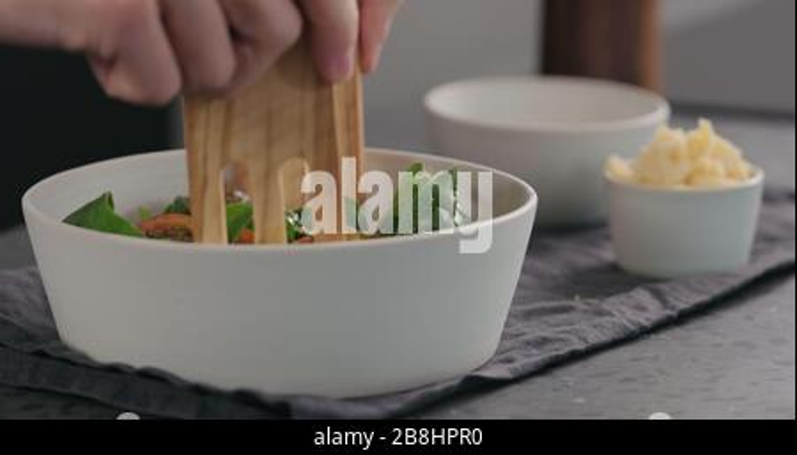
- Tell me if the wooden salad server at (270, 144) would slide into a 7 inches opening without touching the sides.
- Yes.
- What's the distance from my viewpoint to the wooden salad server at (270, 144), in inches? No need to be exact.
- Depth: 42 inches.
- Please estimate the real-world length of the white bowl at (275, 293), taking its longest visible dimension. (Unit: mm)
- 210 millimeters or so.
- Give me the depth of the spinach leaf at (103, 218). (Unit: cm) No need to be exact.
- Close to 110 centimeters.
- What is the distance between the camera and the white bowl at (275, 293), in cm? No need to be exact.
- The white bowl at (275, 293) sits about 101 centimeters away.
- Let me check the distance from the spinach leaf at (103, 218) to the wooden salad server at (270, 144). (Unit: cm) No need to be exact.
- It comes to 9 centimeters.
